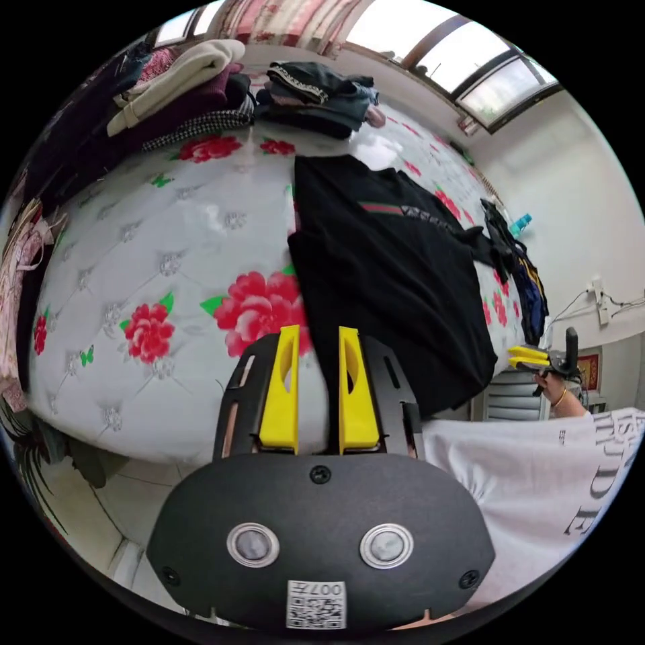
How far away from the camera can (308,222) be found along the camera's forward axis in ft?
0.748

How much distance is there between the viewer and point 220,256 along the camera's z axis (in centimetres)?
19.8

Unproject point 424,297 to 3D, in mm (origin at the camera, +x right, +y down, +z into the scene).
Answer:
(156, -48, 272)

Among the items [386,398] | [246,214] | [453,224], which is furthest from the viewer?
[453,224]

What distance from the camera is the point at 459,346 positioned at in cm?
27.7

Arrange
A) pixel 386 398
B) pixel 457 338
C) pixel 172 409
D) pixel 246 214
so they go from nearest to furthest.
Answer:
1. pixel 386 398
2. pixel 172 409
3. pixel 246 214
4. pixel 457 338

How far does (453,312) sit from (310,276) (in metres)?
0.261

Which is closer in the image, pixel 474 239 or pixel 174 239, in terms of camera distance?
pixel 174 239

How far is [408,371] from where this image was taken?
9.87 inches

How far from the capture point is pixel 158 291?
0.544 feet

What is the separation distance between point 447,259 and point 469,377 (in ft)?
0.791

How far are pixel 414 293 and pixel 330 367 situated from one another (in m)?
0.173

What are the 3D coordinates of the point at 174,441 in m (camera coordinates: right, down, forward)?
(-0.166, 0.124, 0.143)

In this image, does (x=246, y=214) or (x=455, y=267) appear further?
(x=455, y=267)

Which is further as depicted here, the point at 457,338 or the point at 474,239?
the point at 474,239

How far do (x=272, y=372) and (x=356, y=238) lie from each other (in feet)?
0.737

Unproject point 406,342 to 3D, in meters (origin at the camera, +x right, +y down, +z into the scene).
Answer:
(0.114, 0.020, 0.253)

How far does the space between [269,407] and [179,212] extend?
0.946 feet

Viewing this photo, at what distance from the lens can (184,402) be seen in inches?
6.13

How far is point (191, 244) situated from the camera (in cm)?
18.7

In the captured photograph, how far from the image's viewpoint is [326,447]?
0.204 meters

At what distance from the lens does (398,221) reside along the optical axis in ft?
0.986

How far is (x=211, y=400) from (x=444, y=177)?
0.956m
